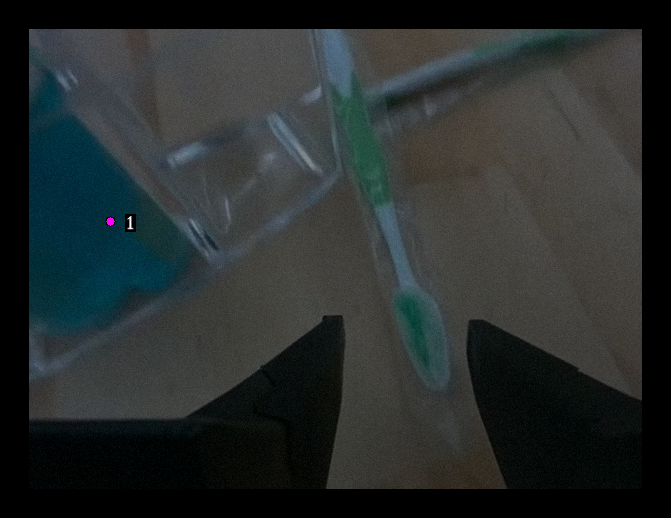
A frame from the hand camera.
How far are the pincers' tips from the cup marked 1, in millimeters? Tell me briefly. Close to 86 millimeters.
